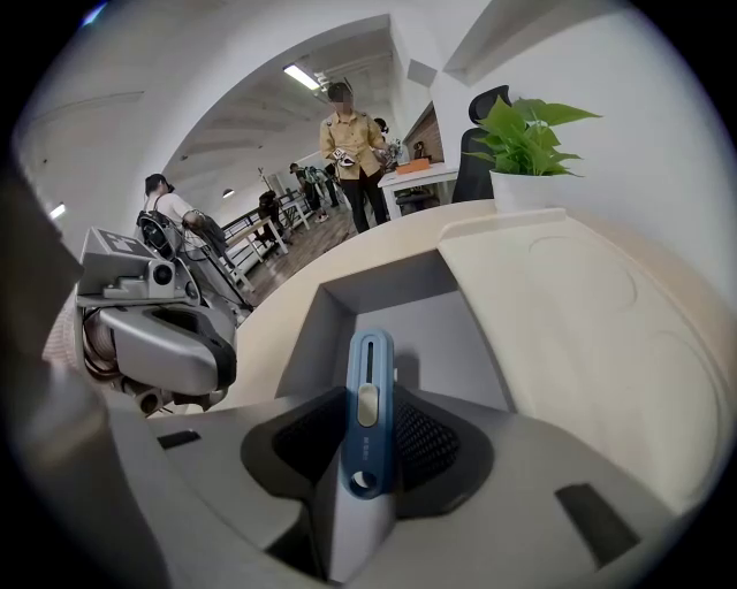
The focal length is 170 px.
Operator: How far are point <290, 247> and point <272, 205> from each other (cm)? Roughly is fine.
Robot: 93 cm.
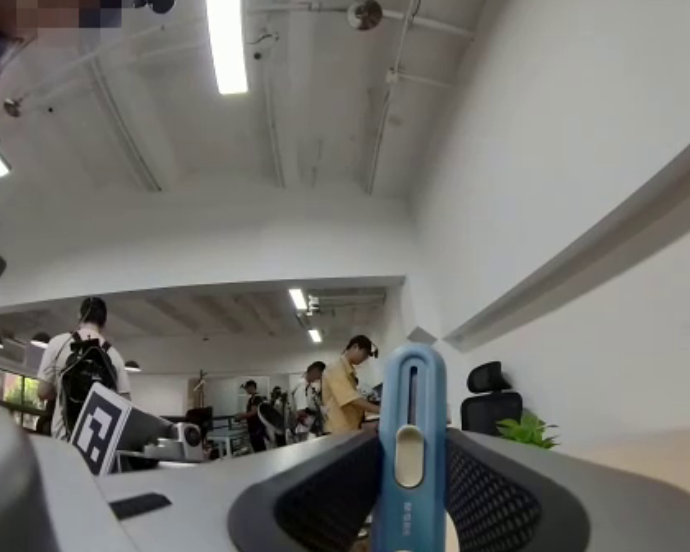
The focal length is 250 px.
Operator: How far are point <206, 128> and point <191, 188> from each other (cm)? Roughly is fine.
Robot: 76 cm.
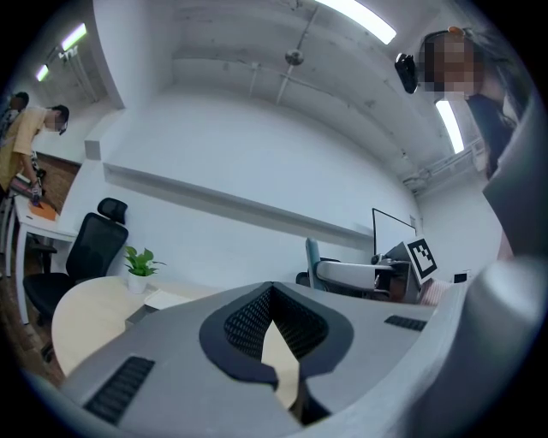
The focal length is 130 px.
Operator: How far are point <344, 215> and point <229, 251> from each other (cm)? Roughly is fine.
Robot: 120 cm.
